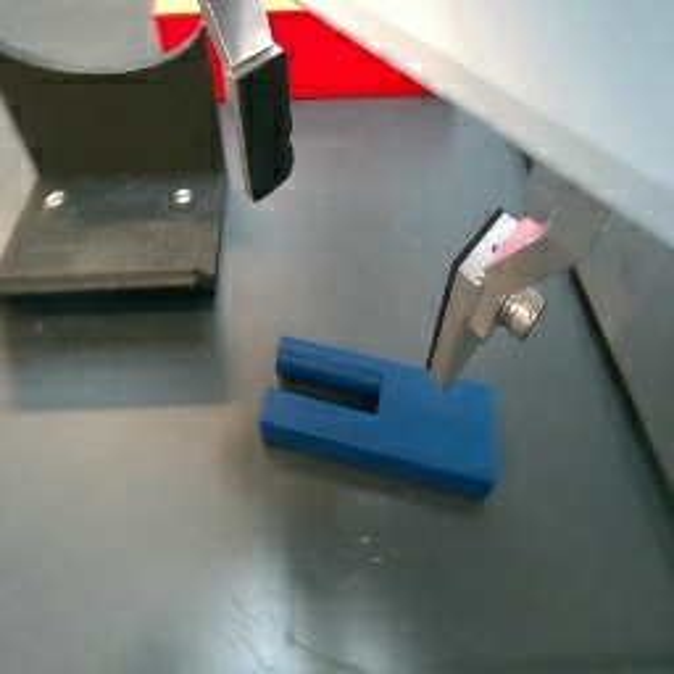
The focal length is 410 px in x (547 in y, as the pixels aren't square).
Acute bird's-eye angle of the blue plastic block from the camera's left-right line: 11°
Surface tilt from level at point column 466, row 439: 1°
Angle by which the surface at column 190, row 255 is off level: 0°
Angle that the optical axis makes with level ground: 53°
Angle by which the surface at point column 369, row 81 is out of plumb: 1°
